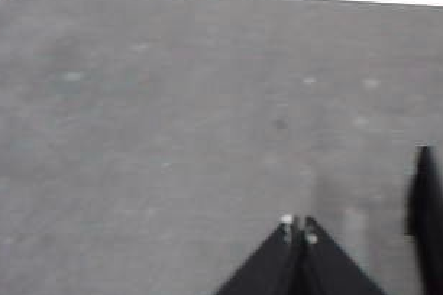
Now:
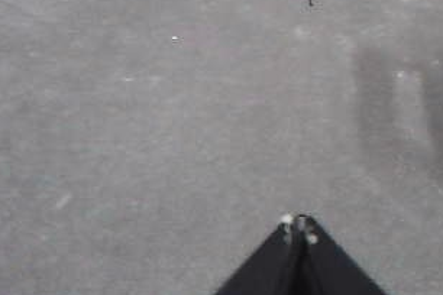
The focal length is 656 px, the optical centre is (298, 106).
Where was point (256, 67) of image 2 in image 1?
[233, 199]
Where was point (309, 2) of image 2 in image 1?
[278, 123]
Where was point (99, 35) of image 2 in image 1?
[102, 160]
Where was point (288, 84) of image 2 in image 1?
[259, 219]
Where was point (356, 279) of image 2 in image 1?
on the gripper
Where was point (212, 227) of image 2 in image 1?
out of view
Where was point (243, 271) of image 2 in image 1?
on the gripper
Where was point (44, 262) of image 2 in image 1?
out of view
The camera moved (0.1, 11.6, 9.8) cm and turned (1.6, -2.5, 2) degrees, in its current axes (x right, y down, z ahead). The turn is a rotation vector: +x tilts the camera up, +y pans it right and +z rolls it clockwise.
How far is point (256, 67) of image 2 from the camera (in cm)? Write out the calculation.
Same point in image 1: (233, 199)
Lens distortion: small
Corrected for the turn = (233, 199) rotated by (-1.6, 2.5, -2) degrees = (265, 219)
Parallax in y = 219 - 67 = 152 px
Pixels from centre = 219 - 106 = 113 px
Depth = (focal length × move down - pixels from centre × move ahead) / parallax = (656 × 11.6 - 113 × 9.8) / 152 = (7609.6 - 1107.4) / 152 = 6502.2 / 152 = 42.8 cm
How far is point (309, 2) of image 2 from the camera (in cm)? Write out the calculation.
Same point in image 1: (278, 123)
Lens distortion: small
Corrected for the turn = (278, 123) rotated by (-1.6, 2.5, -2) degrees = (308, 142)
Parallax in y = 142 - 2 = 140 px
Pixels from centre = 142 - 106 = 36 px
Depth = (focal length × move down - pixels from centre × move ahead) / parallax = (656 × 11.6 - 36 × 9.8) / 140 = (7609.6 - 352.8) / 140 = 7256.8 / 140 = 51.8 cm
